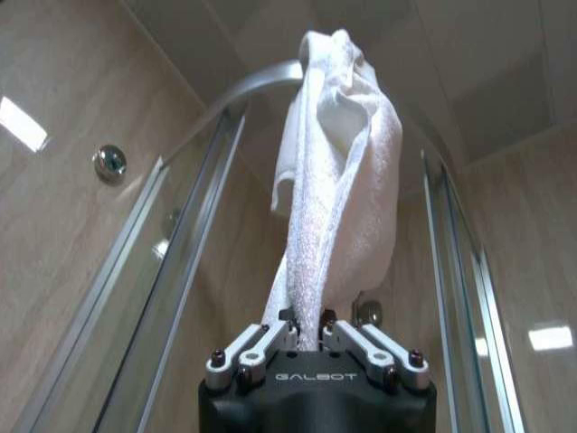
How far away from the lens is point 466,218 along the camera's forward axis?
0.910m

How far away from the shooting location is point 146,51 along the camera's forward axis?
1173mm

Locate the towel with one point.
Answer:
(338, 163)

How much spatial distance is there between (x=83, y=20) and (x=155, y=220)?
1.846 feet

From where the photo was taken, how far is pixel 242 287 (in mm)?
1271

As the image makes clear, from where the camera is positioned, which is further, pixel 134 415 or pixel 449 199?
pixel 449 199

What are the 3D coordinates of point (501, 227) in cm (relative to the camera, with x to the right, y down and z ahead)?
(77.8, 3.0, 106.4)

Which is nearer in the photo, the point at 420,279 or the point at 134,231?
the point at 134,231

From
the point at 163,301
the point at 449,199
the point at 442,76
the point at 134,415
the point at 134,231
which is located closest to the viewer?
the point at 134,415

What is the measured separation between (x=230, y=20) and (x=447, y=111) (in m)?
0.860

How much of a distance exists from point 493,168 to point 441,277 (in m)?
0.753

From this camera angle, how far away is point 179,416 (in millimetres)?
942

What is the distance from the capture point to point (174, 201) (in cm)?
106.0

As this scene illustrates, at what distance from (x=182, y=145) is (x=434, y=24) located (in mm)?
892

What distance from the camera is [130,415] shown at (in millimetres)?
467

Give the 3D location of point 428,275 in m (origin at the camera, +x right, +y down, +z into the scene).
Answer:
(0.546, 0.172, 1.142)

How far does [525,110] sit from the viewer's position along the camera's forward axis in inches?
42.42

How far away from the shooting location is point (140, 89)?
1116 millimetres
